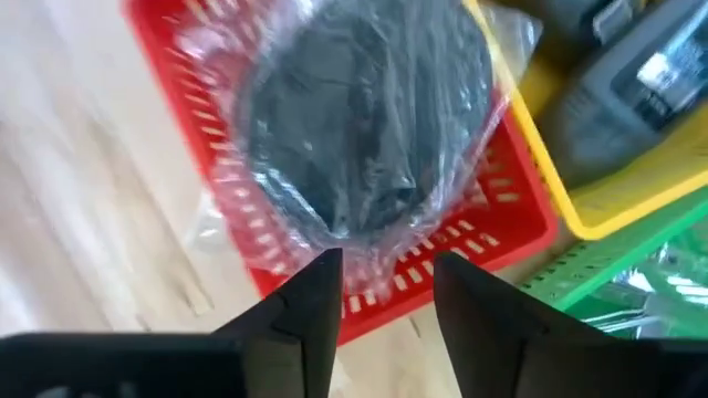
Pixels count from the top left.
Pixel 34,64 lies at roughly 18.3 cm from the camera.
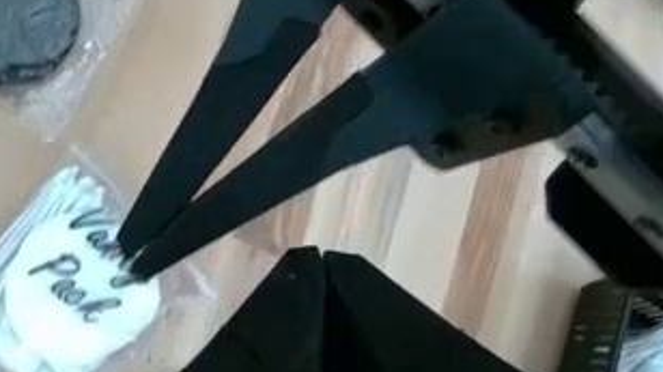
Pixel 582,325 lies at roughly 43.3 cm from the camera.
